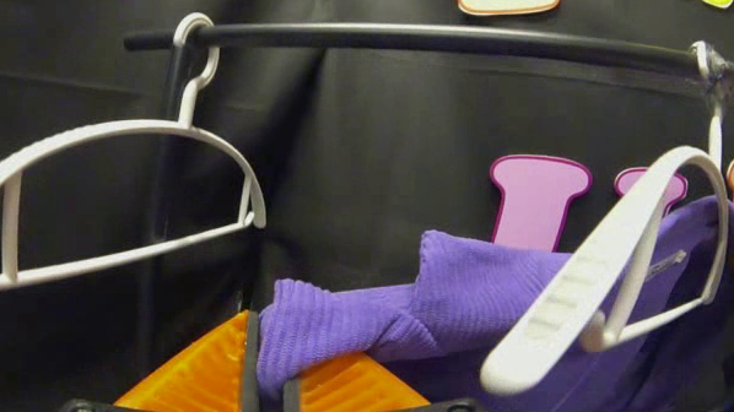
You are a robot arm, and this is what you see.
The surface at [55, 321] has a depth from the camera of 300 mm.
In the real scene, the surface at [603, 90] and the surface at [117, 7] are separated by 623 mm, point to point.
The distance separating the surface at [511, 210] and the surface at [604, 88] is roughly 244 mm.
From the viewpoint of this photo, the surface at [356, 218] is 594 mm away.
